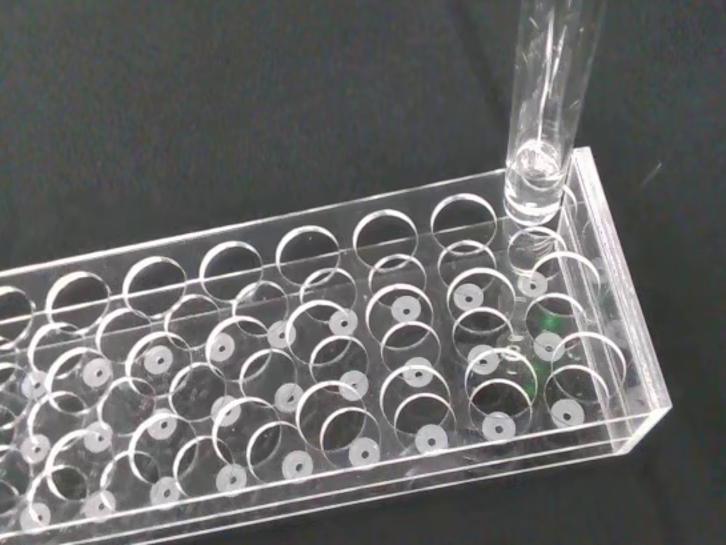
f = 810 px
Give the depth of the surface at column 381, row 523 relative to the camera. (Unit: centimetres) roughly 28.0cm
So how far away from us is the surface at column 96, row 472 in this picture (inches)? roughly 11.7in
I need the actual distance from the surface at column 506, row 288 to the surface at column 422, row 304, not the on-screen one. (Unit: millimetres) roughly 31mm
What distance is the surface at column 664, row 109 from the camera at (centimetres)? roughly 32.3cm
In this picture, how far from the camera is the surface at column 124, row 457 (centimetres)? roughly 29.6cm
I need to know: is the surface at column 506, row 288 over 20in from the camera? no
